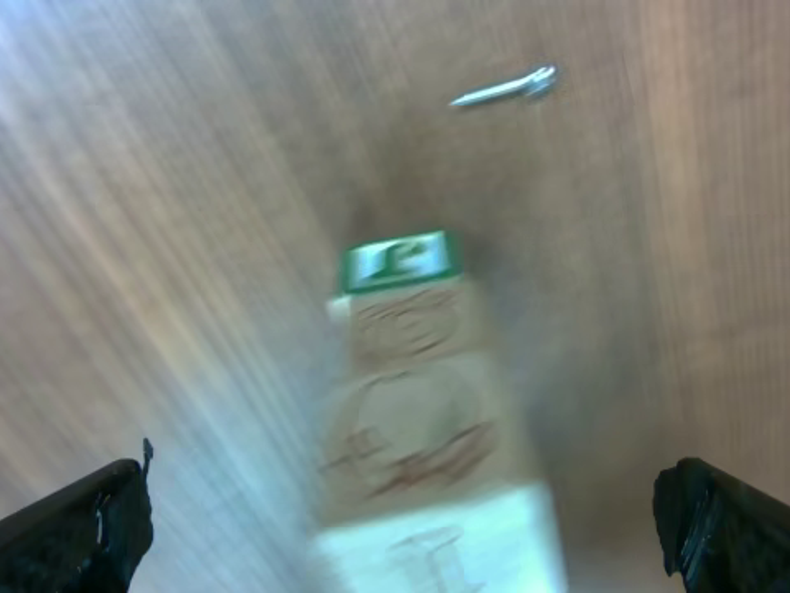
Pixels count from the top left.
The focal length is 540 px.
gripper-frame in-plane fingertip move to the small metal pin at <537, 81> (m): 0.032 to the right / 0.062 up
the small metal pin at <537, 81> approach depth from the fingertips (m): 0.071
